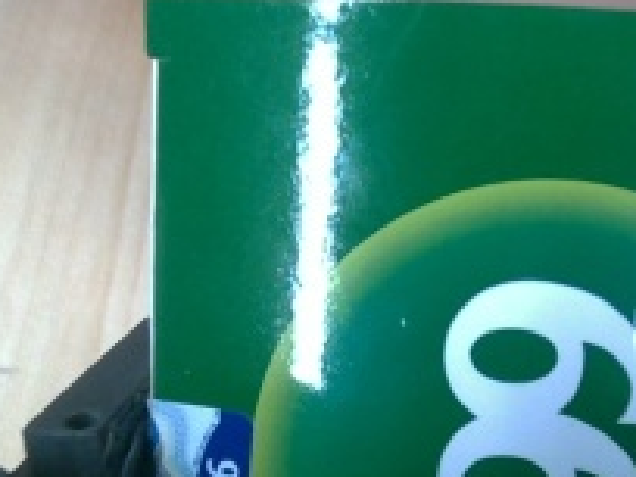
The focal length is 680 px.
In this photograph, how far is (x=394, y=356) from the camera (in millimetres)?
69

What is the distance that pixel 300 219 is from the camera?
7.1 cm

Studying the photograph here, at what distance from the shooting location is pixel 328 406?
7.0 cm

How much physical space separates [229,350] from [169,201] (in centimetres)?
1.7

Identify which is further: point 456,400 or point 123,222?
point 123,222

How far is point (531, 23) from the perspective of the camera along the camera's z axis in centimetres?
6.5

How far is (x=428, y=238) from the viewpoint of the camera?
6.8cm

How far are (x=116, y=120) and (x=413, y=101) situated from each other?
0.24 meters

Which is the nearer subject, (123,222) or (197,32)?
(197,32)

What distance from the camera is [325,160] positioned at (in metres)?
0.07

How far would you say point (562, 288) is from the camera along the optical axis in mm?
65

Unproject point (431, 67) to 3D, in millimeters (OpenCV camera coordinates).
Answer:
(11, -17, 68)

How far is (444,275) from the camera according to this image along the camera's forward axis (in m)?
0.07

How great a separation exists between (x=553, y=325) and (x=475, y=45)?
0.03 m

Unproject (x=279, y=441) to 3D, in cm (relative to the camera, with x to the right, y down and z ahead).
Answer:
(-0.4, 2.1, 7.2)

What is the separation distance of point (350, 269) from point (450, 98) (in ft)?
0.07

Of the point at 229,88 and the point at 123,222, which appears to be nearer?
the point at 229,88

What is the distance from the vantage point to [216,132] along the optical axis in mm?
73

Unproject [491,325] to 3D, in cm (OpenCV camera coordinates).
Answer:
(1.8, 0.9, 6.7)

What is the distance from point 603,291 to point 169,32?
0.05 metres
